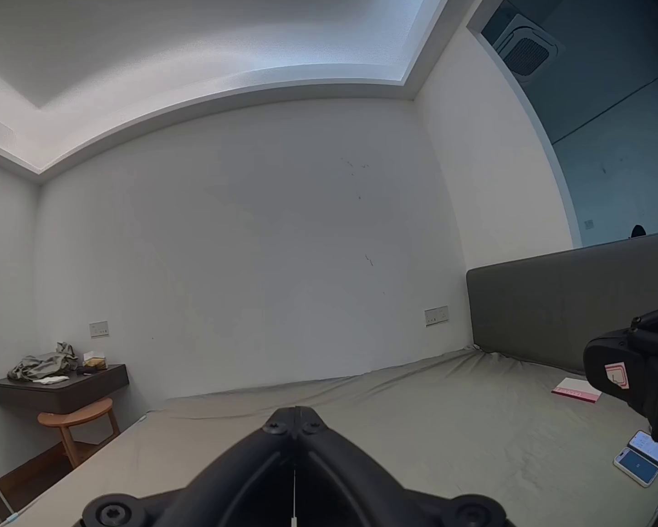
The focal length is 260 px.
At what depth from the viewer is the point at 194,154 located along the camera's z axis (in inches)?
57.93

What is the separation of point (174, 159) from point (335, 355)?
1633 millimetres

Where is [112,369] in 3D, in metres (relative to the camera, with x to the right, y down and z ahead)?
(-1.263, 0.597, 1.061)

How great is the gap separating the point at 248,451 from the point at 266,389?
54.88 inches

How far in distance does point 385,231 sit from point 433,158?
0.721m

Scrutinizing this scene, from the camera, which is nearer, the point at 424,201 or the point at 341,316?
the point at 341,316

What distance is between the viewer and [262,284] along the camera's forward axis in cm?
140.6

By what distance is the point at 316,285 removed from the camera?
1.448m

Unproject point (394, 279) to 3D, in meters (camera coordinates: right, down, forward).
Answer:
(0.393, 0.088, 1.521)

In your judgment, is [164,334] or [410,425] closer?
[410,425]

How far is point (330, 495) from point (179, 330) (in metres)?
1.543

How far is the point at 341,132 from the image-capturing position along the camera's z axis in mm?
1633

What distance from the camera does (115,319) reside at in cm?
123.0

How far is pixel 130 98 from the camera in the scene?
1.284 metres

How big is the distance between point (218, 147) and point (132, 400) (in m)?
1.760

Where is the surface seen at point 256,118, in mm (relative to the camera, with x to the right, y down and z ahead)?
(-460, -1013, 1571)

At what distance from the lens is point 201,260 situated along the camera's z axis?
4.513 ft

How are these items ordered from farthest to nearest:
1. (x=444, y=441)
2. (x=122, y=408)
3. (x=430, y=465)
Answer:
1. (x=122, y=408)
2. (x=444, y=441)
3. (x=430, y=465)

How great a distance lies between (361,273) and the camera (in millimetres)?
1496

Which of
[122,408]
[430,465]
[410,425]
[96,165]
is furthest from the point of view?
[96,165]

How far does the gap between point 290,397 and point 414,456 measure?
0.738 meters

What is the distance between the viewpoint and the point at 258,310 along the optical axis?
138.0cm
